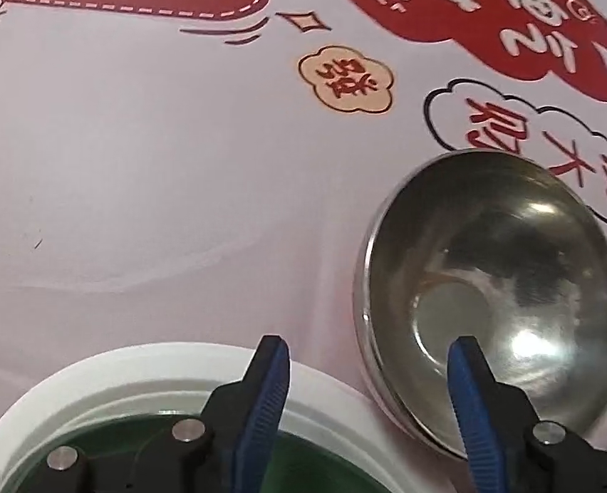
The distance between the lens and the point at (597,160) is 10.3 inches.
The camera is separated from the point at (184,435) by 3.1 inches.
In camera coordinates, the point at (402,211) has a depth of 5.8 inches.
